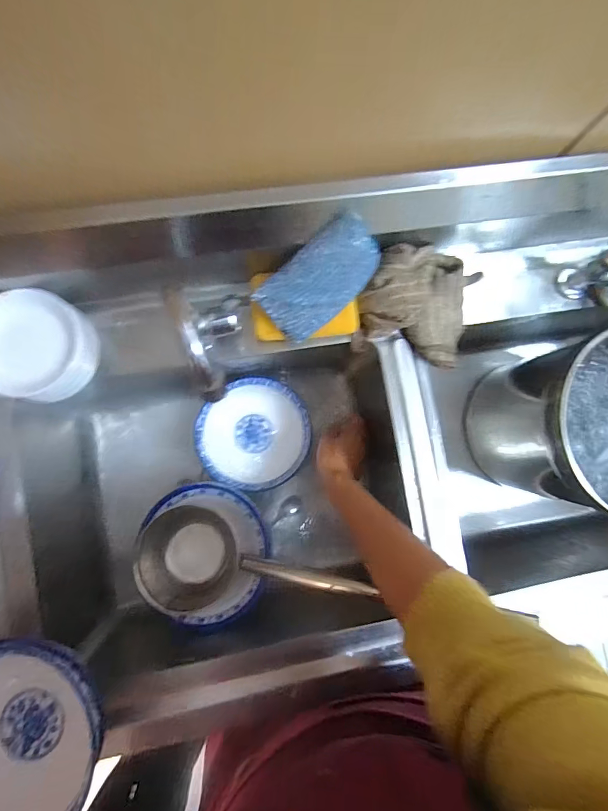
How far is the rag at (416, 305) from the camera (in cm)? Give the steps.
Endpoints: (431, 246), (431, 364)
True span ≈ 12.7 cm
Apparent span = 364 - 246 = 118 px
Focal length ≈ 420 px
Distance = focal length × true span / apparent span = 420 × 12.7 / 118 = 45.2 cm
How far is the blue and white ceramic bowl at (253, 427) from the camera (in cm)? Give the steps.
Endpoints: (194, 434), (311, 434)
True span ≈ 17.2 cm
Apparent span = 311 - 194 = 117 px
Distance = focal length × true span / apparent span = 420 × 17.2 / 117 = 61.7 cm
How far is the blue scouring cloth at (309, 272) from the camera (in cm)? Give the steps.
Endpoints: (272, 323), (371, 235)
True span ≈ 13.3 cm
Apparent span = √((371 - 272)² + (323 - 235)²) = 132 px
Distance = focal length × true span / apparent span = 420 × 13.3 / 132 = 42.3 cm
